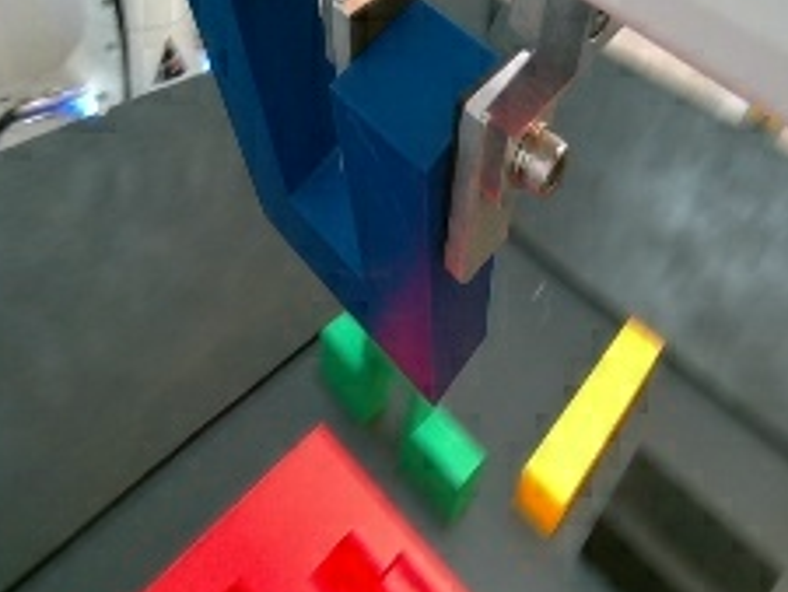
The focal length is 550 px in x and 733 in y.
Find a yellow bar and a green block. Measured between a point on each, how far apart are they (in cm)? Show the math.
Yellow bar: at (558, 467), depth ≈ 44.2 cm
Green block: at (355, 373), depth ≈ 46.1 cm
Difference across the image ≈ 17.4 cm
Depth difference = 46.1 − 44.2 = 1.9 cm
Straight-line distance = √(difference across the image² + depth difference²) = √(17.4² + 1.9²) = 17.5 cm
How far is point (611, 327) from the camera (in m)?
0.606
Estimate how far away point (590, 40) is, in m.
0.101
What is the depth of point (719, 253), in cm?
57.6
